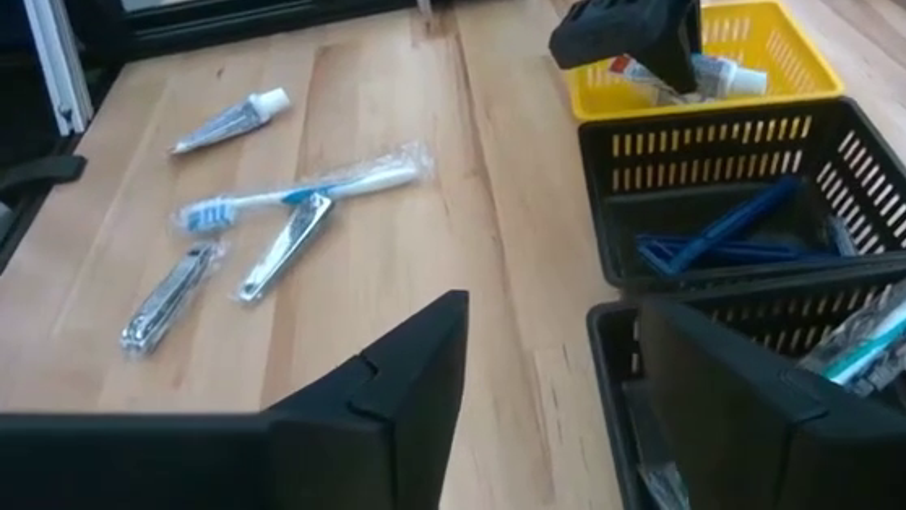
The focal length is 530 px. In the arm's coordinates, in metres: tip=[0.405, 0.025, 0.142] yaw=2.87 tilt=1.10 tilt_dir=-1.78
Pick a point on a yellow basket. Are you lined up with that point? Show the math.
Yellow basket: at (752, 31)
Spot straight below the gripper: (583, 509)
Gap right in the picture ≈ 0.144 m
Gap up in the picture ≈ 0.295 m
Picture right, in the arm's axes = (cos(yaw), sin(yaw)) = (cos(2.87), sin(2.87)) = (-0.963, 0.268)
Picture up, in the arm's axes = (-sin(yaw), cos(yaw)) = (-0.268, -0.963)
Move = gap right · picture right + gap up · picture up = 0.144 · (-0.963, 0.268) + 0.295 · (-0.268, -0.963) = (-0.218, -0.245) m
Target = tip + move = (0.405, 0.025) + (-0.218, -0.245) = (0.187, -0.220) m
Length of the move = √((-0.218)² + (-0.245)²) = 0.328 m
Lined up (within 0.02 m)? 0.328 ≥ 0.02, so no
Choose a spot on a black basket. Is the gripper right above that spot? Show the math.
Black basket: at (679, 166)
Spot straight below the gripper: (583, 509)
Gap right in the picture ≈ 0.072 m
Gap up in the picture ≈ 0.180 m
Picture right, in the arm's axes = (cos(yaw), sin(yaw)) = (cos(2.87), sin(2.87)) = (-0.963, 0.268)
Picture up, in the arm's axes = (-sin(yaw), cos(yaw)) = (-0.268, -0.963)
Move = gap right · picture right + gap up · picture up = 0.072 · (-0.963, 0.268) + 0.180 · (-0.268, -0.963) = (-0.118, -0.154) m
Target = tip + move = (0.405, 0.025) + (-0.118, -0.154) = (0.287, -0.129) m
Length of the move = √((-0.118)² + (-0.154)²) = 0.194 m
Lined up (within 0.02 m)? 0.194 ≥ 0.02, so no
